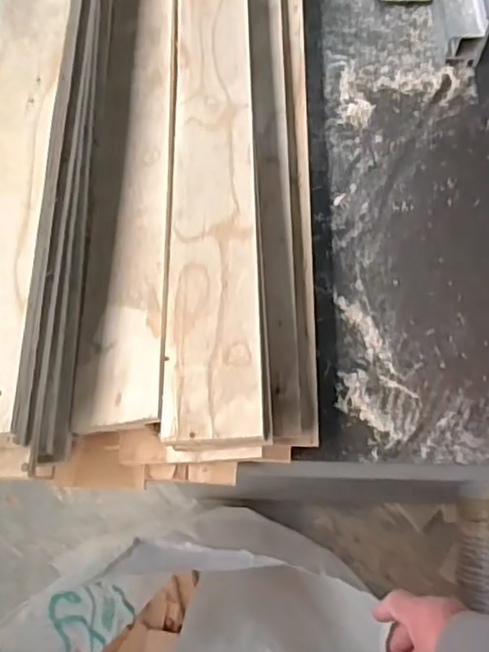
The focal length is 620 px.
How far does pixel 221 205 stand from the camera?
2.180 ft

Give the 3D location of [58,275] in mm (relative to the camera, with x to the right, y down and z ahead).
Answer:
(-192, -52, 642)

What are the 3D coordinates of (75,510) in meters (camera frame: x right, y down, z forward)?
(-0.376, 0.410, 1.384)

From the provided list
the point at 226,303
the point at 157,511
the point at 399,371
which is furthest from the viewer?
the point at 157,511

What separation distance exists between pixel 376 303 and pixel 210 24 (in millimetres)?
427

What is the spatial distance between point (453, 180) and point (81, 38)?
0.502 m

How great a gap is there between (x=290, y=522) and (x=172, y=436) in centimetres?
91.8

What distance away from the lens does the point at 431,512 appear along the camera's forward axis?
4.392 feet

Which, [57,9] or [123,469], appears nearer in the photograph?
[123,469]

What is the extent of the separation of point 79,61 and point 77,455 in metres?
0.486

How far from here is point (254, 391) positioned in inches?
21.81

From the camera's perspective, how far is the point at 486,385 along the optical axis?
0.664m

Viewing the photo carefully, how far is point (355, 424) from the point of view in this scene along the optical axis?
648mm

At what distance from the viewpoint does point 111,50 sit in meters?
0.854

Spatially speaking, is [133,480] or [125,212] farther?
[125,212]

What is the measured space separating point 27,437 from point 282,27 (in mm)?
640

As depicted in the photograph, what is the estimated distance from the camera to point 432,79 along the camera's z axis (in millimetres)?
853

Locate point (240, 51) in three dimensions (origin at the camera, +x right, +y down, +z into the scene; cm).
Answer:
(-0.5, -34.3, 77.6)

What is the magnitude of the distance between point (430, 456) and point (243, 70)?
49.9 cm

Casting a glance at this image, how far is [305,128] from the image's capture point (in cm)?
78.4

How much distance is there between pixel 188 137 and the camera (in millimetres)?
726

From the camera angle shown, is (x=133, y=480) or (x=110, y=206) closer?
(x=133, y=480)

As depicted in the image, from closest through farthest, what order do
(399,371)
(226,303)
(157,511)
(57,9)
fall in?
(226,303)
(399,371)
(57,9)
(157,511)
